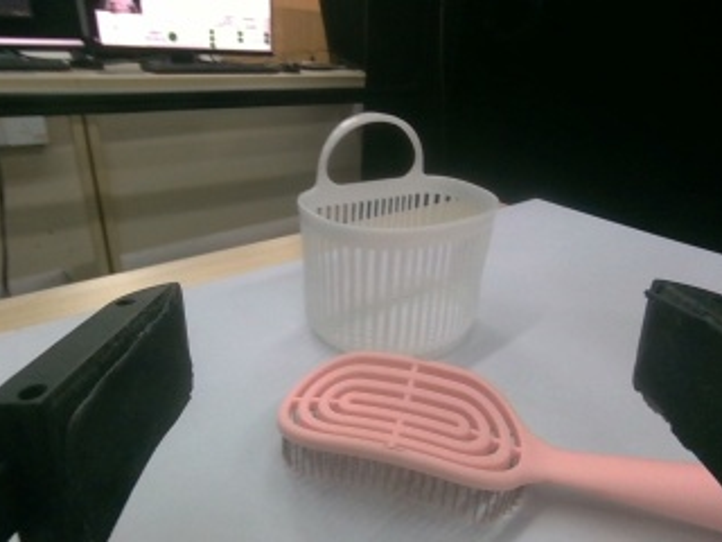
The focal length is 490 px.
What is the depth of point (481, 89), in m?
1.472
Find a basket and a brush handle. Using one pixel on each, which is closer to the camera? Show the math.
Basket: pixel (393, 231), depth ≈ 26.5 cm
Brush handle: pixel (673, 491), depth ≈ 20.3 cm
Depths: 20.3 < 26.5
Answer: brush handle
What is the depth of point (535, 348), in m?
0.337
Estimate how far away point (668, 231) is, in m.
1.114
